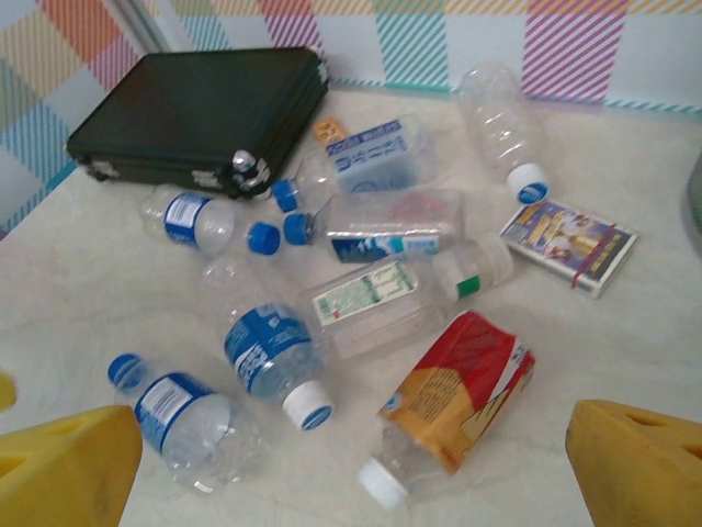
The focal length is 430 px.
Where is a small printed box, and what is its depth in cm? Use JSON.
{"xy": [566, 240], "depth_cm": 34.1}
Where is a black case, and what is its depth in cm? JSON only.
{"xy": [213, 121], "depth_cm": 48.0}
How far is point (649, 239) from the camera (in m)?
0.344
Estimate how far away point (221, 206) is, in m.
0.418
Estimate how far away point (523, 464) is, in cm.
27.7
